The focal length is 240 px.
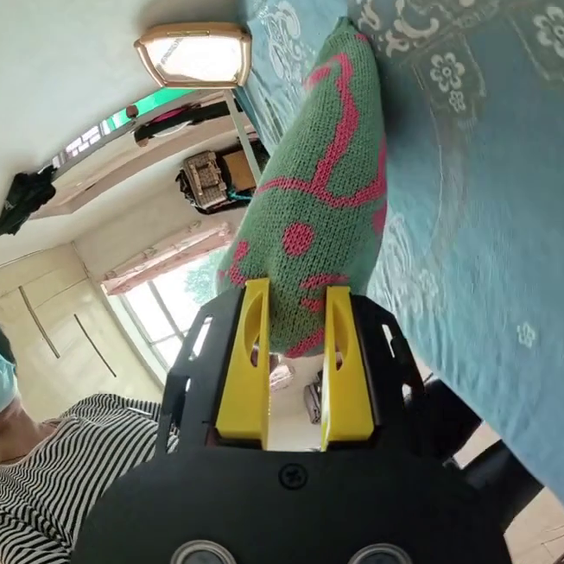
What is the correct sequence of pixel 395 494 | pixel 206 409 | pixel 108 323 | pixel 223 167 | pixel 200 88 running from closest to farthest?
pixel 395 494
pixel 206 409
pixel 200 88
pixel 223 167
pixel 108 323

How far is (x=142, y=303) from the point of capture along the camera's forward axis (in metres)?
3.711

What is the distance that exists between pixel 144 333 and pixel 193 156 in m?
3.130

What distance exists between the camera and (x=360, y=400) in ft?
0.216

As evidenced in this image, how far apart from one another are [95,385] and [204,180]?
3231 millimetres

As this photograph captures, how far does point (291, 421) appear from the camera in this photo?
14.260ft

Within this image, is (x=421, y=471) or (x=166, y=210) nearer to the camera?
(x=421, y=471)

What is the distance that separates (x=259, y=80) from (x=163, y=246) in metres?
3.040

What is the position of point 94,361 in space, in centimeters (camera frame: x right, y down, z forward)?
(-284.5, 116.2, 291.2)

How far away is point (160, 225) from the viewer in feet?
10.398

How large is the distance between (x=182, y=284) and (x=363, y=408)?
3.977 metres

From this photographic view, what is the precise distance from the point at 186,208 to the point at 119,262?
1357 millimetres

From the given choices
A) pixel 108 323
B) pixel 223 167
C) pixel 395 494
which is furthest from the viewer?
pixel 108 323

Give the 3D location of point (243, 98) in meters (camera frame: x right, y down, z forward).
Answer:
(-0.193, -0.860, 0.949)

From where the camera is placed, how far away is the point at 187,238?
3239 mm

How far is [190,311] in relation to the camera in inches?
151.66

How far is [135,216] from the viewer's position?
3.054m

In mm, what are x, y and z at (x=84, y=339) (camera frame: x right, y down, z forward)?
(-2959, 828, 2858)

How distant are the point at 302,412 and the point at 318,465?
502.2cm

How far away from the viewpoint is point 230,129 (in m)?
1.824

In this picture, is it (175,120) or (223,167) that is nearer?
(175,120)

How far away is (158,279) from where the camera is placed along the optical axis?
11.764ft

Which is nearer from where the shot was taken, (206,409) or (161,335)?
(206,409)
